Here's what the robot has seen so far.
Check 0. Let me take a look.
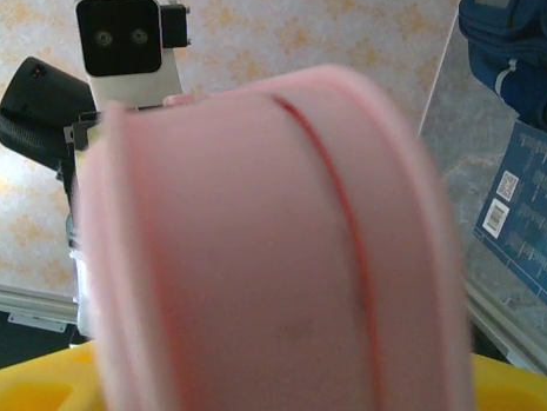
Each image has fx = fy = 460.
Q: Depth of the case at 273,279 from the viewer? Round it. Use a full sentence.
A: The case at 273,279 appears at a camera distance of 5 cm.
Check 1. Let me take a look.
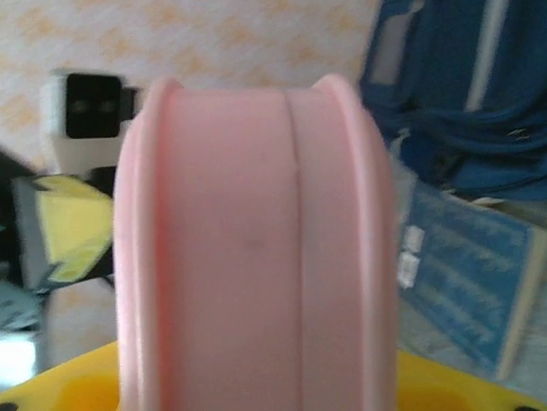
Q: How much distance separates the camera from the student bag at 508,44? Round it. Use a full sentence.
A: The z-distance from the camera to the student bag at 508,44 is 29 cm.
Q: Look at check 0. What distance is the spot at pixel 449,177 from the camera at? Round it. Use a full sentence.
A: The spot at pixel 449,177 has a depth from the camera of 59 cm.
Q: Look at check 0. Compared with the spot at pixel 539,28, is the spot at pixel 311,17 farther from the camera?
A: Yep
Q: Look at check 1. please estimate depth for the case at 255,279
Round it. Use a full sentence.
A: Along the camera's viewing axis, the case at 255,279 is 5 cm out.
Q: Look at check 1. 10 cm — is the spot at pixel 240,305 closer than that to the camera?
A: Yep
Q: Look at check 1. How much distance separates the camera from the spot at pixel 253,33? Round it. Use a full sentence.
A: Relative to the camera, the spot at pixel 253,33 sits at a depth of 79 cm.
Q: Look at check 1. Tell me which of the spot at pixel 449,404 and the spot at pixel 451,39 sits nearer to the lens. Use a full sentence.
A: The nearer to the camera, of the spot at pixel 449,404 and the spot at pixel 451,39, is the spot at pixel 449,404.
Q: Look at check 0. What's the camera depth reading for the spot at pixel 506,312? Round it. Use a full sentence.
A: Seen from the camera, the spot at pixel 506,312 lies at a depth of 44 cm.
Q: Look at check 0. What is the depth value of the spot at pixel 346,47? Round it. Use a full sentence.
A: In camera coordinates, the spot at pixel 346,47 has a depth of 75 cm.
